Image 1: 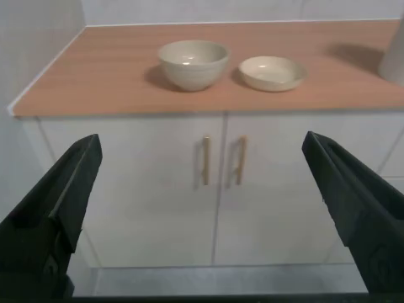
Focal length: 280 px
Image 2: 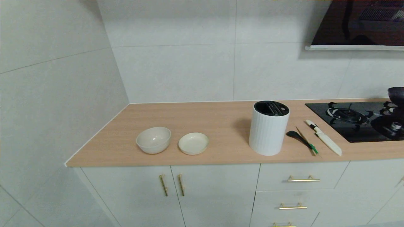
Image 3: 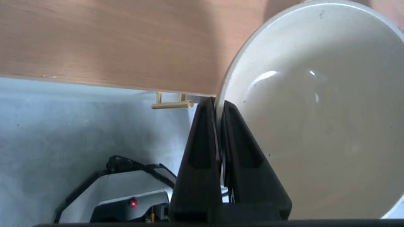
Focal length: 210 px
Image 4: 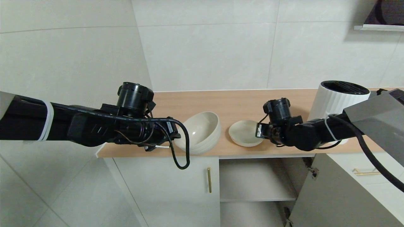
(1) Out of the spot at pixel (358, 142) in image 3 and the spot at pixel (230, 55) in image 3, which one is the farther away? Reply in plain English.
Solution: It's the spot at pixel (230, 55) in image 3.
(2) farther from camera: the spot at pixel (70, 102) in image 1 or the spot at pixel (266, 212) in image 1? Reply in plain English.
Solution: Farther: the spot at pixel (266, 212) in image 1
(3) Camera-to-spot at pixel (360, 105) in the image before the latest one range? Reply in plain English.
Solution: Somewhere near 0.160 m.
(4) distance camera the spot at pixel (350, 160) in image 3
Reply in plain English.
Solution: It's roughly 0.159 m from the lens.
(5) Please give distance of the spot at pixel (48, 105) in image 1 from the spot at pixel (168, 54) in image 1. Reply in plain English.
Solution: About 0.256 m.
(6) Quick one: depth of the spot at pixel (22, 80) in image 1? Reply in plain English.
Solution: Close to 0.502 m.
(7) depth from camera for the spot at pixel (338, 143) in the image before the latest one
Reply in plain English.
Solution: Its depth is about 0.165 m.
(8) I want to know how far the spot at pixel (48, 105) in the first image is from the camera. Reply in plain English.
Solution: Maybe 0.472 m.
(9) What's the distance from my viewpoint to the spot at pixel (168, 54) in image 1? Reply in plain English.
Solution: Depth: 0.571 m.
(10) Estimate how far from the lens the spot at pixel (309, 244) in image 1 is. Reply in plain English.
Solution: Its depth is about 0.857 m.
